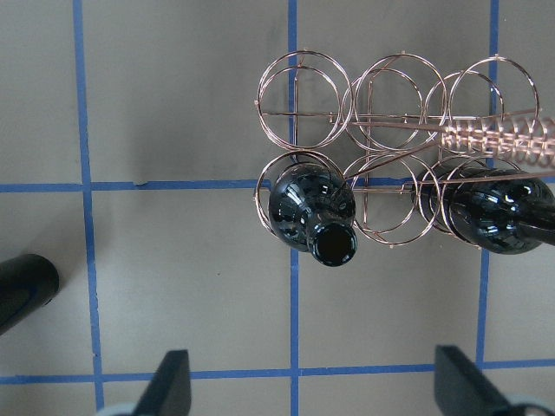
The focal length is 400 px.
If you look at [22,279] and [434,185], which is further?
[22,279]

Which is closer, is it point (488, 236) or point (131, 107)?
point (488, 236)

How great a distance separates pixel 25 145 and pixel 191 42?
8.85 inches

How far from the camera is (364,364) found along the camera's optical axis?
20.03 inches

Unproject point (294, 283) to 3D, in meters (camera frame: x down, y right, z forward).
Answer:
(0.093, 0.018, 0.494)

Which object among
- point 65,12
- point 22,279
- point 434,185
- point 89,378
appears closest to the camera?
point 434,185

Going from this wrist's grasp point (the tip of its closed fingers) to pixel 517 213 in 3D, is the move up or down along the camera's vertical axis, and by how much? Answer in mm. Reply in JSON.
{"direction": "up", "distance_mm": 53}

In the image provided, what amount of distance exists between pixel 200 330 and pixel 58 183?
243 millimetres

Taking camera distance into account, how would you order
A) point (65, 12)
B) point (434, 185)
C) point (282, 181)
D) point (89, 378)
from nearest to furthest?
1. point (282, 181)
2. point (434, 185)
3. point (65, 12)
4. point (89, 378)

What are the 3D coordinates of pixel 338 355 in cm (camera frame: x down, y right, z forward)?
(18.6, 7.4, 50.6)

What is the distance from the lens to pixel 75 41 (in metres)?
0.453

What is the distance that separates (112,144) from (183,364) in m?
0.391

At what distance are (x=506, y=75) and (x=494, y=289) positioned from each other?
261mm

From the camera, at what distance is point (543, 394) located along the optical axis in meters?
0.523

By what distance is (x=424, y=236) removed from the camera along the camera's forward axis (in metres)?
0.493

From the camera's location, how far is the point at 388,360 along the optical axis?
50.9cm

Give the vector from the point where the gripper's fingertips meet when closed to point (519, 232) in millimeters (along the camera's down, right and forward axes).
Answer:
(-39, 172, 147)

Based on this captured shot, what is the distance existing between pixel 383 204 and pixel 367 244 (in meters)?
0.052

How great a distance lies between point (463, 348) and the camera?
511mm

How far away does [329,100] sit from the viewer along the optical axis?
47.1cm

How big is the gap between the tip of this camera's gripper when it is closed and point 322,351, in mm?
368

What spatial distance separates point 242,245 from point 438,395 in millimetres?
360

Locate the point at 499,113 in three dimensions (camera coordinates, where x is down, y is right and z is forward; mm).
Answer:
(-112, 263, 480)

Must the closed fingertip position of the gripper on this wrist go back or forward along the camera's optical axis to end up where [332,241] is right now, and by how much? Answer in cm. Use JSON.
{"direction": "forward", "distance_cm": 7.1}

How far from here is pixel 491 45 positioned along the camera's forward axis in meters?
0.471

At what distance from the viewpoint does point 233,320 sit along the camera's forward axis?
1.630ft

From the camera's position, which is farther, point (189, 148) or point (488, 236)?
point (189, 148)
